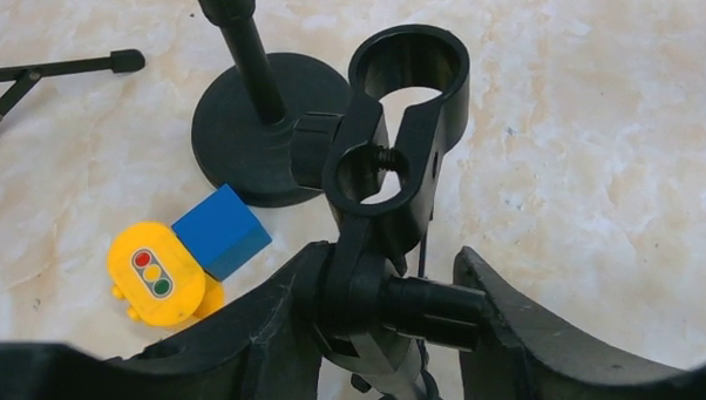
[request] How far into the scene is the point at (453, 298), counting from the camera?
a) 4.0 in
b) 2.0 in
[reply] a) 4.0 in
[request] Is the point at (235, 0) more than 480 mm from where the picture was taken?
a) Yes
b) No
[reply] b) No
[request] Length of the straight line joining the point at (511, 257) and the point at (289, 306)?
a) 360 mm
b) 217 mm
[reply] b) 217 mm
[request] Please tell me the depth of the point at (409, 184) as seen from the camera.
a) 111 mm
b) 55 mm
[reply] a) 111 mm
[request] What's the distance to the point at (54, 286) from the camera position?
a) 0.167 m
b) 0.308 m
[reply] b) 0.308 m
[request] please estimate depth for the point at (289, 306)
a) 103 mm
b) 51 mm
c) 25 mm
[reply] a) 103 mm
